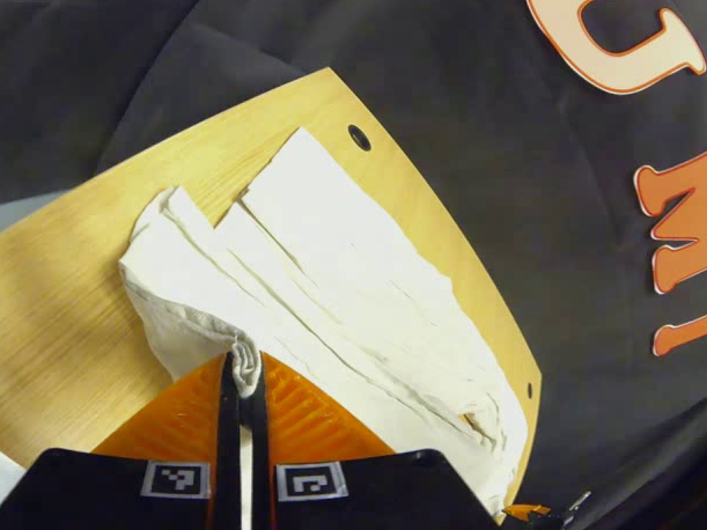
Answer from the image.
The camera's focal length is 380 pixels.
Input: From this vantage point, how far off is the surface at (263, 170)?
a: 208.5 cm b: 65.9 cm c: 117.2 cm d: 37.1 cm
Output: d
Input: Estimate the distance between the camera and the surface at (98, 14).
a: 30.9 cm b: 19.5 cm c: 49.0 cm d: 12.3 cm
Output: a
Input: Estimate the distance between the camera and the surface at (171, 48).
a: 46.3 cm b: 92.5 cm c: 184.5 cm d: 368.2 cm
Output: a
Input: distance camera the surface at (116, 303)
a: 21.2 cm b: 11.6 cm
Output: a
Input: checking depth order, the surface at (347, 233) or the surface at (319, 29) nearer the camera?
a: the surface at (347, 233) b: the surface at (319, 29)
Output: a
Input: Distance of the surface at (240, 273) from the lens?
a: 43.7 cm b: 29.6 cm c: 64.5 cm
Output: b
